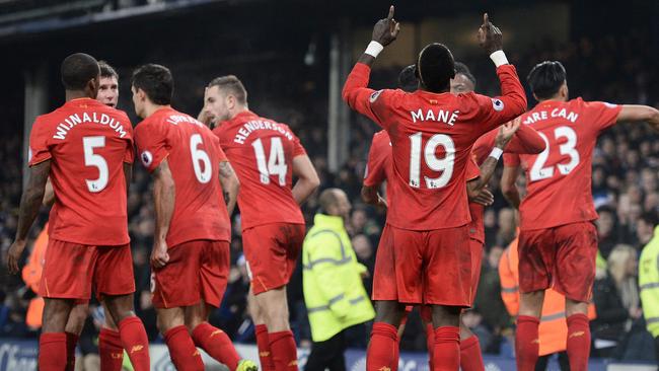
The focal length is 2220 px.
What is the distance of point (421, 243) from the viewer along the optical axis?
42.2ft

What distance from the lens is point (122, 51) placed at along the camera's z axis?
149 ft

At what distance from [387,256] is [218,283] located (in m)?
2.49

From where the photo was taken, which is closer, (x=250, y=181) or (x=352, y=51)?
(x=250, y=181)

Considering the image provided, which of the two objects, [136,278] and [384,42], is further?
[136,278]

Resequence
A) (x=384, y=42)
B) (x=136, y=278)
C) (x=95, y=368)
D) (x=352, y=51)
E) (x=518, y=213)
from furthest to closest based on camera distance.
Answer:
(x=352, y=51), (x=136, y=278), (x=95, y=368), (x=518, y=213), (x=384, y=42)

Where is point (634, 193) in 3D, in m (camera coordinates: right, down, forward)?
(3.50, 0.09, 25.50)

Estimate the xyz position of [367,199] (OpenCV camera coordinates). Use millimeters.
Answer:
(268, 96, 15617)

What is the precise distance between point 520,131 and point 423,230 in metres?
2.44

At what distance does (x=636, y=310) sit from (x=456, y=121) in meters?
11.3

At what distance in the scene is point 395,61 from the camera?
132 ft

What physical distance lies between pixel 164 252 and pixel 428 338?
6.88 feet

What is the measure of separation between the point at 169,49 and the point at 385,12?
7.61 metres

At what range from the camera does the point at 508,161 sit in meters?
16.2

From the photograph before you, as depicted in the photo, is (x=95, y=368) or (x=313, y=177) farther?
(x=95, y=368)

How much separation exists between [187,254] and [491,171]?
2.10 m

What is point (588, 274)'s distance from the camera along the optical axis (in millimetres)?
15547

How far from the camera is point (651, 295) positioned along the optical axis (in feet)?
64.4

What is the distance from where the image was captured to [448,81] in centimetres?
1301

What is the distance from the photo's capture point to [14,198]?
147 feet

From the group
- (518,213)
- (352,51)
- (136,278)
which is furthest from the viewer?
(352,51)

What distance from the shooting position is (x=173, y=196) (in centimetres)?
1455

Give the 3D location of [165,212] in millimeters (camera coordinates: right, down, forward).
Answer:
(-1073, 176, 14547)
